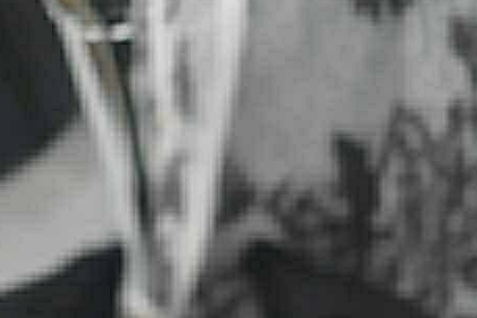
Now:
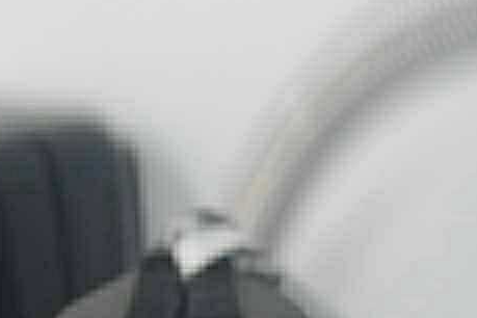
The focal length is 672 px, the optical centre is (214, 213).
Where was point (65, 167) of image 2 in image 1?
out of view
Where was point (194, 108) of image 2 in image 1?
out of view
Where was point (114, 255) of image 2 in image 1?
out of view
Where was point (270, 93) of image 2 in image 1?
out of view
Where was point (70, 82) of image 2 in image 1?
out of view
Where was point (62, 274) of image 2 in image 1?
out of view
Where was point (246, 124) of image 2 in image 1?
out of view
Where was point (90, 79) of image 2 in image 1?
out of view
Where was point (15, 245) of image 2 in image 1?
out of view
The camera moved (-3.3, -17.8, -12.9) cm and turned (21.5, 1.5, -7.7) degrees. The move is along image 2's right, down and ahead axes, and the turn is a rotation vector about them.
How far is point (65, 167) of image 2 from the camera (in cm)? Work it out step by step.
In image 1: out of view, so can't triangulate
Depth: about 38.8 cm
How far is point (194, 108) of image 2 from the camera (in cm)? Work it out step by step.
In image 1: out of view, so can't triangulate
Depth: about 37.1 cm
